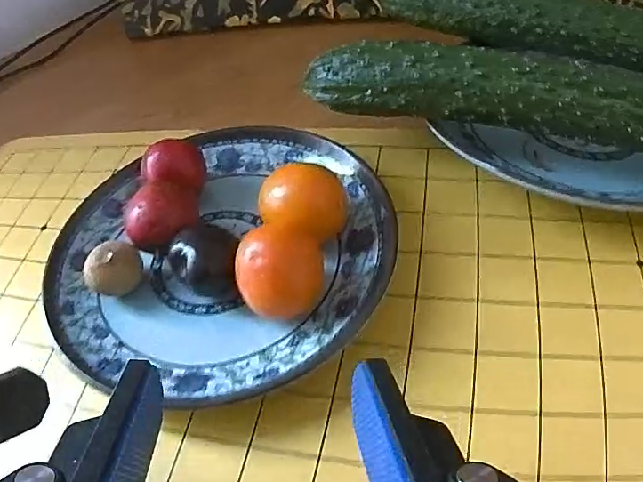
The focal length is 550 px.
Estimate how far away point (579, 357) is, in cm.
16.5
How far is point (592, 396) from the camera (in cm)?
15.4
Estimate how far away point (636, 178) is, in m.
0.201
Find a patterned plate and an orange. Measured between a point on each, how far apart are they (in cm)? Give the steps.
Patterned plate: at (567, 171), depth ≈ 21.4 cm
Orange: at (301, 195), depth ≈ 20.1 cm
Gap in the image plane ≈ 12.1 cm
Depth gap = 21.4 − 20.1 = 1.3 cm
Distance = √(gap in the image plane² + depth gap²) = √(12.1² + 1.3²) = 12.2 cm
